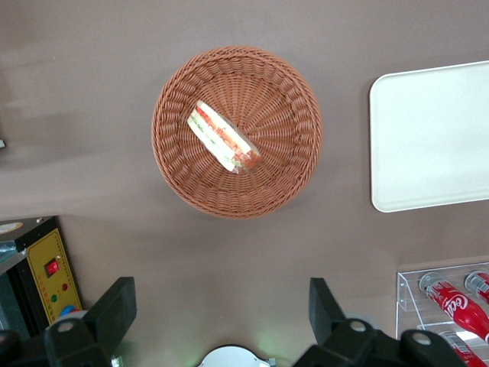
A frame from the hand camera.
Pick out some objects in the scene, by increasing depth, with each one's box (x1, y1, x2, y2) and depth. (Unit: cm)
1. wrapped sandwich: [187, 100, 262, 174], 45.4 cm
2. black yellow machine: [0, 216, 82, 339], 52.0 cm
3. red soda bottle: [419, 272, 489, 343], 52.7 cm
4. brown wicker basket: [152, 47, 322, 219], 53.3 cm
5. white rectangular tray: [370, 61, 489, 213], 56.3 cm
6. clear plastic bin: [396, 262, 489, 362], 67.1 cm

